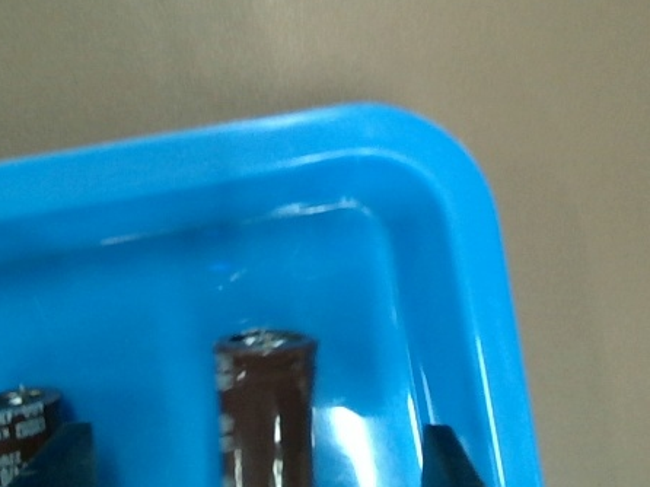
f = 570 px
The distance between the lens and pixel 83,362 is 17 cm.
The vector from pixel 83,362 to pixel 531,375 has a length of 14 cm.
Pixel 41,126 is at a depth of 17 cm.
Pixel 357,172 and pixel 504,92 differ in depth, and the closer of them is pixel 357,172.
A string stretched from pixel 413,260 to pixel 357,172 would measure 3 cm.
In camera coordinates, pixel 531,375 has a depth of 19 cm.
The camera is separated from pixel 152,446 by 17 cm.
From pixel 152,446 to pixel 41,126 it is 10 cm.
